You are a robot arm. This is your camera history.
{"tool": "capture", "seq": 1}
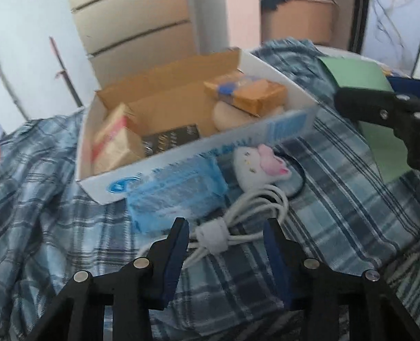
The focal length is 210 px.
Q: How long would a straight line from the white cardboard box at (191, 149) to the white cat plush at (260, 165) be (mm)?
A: 56 millimeters
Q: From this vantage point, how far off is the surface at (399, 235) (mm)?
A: 120 millimeters
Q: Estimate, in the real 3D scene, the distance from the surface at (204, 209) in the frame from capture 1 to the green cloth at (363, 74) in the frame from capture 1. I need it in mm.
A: 159 millimeters
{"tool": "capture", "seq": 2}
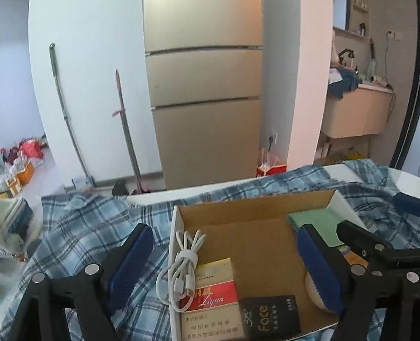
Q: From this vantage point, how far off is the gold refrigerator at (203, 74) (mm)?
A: 846 millimeters
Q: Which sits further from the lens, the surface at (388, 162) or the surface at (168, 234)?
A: the surface at (388, 162)
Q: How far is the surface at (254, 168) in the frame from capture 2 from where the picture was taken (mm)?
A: 1172 millimeters
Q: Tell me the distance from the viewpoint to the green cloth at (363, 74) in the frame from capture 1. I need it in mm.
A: 112 millimeters
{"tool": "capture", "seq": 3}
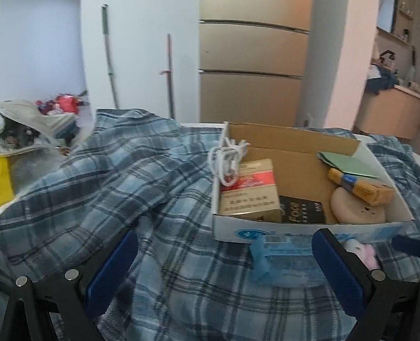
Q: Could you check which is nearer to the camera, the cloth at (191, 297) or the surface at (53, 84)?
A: the cloth at (191, 297)
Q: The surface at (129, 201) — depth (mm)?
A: 204 millimeters
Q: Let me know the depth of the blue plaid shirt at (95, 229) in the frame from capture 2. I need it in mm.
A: 267 millimeters
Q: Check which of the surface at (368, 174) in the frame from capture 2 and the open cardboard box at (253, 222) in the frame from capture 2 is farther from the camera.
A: the surface at (368, 174) in the frame from capture 2
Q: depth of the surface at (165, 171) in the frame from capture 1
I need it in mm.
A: 165 millimeters
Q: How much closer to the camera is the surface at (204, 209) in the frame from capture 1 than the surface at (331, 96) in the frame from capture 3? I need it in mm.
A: 896 millimeters
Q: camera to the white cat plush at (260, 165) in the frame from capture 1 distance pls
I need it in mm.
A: 160 millimeters
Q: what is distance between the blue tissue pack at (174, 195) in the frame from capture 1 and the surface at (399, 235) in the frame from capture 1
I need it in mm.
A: 193 millimeters
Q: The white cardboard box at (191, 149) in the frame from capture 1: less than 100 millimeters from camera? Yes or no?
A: no
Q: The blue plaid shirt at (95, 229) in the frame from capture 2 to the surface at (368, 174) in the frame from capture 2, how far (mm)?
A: 517 millimeters
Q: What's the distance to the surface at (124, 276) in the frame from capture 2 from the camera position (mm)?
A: 80 millimeters
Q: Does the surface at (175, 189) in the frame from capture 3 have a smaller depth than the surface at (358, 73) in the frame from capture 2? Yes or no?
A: yes
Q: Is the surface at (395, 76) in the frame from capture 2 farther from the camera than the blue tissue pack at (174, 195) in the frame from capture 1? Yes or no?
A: yes
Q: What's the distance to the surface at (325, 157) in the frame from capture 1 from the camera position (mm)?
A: 190 millimeters
